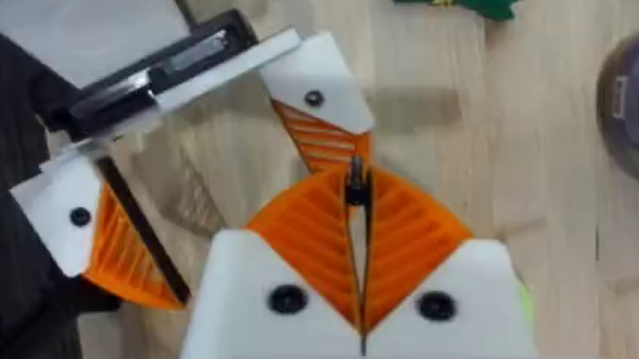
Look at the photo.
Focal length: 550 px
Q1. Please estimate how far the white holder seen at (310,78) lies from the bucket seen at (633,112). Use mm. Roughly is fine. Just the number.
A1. 256

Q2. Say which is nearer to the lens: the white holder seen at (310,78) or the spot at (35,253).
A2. white holder seen at (310,78)

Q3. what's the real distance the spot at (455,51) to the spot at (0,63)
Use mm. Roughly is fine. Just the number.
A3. 1150

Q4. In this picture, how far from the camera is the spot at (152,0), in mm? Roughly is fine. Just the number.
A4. 225

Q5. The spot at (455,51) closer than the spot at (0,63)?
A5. Yep

